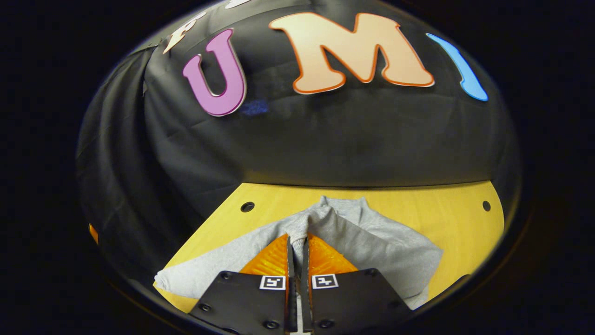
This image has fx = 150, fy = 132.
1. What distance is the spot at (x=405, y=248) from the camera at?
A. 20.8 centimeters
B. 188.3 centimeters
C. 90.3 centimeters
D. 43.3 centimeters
A
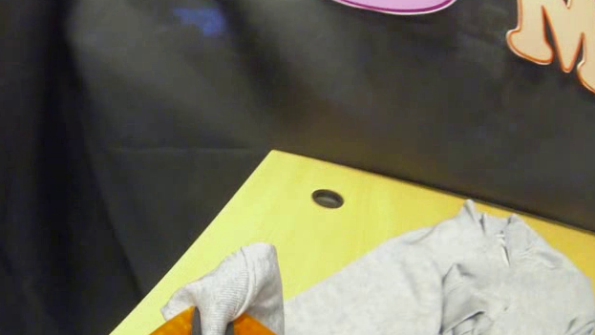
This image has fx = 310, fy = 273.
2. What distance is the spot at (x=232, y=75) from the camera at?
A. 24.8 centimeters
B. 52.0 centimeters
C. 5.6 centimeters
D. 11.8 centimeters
B
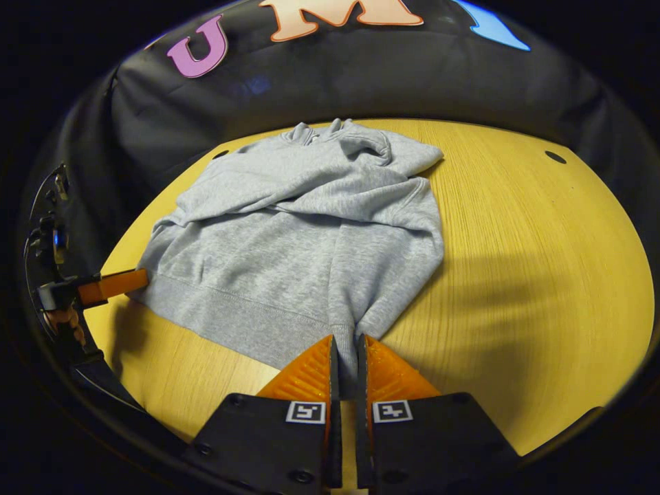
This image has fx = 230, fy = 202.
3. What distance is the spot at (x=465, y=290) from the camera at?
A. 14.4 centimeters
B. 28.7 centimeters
A
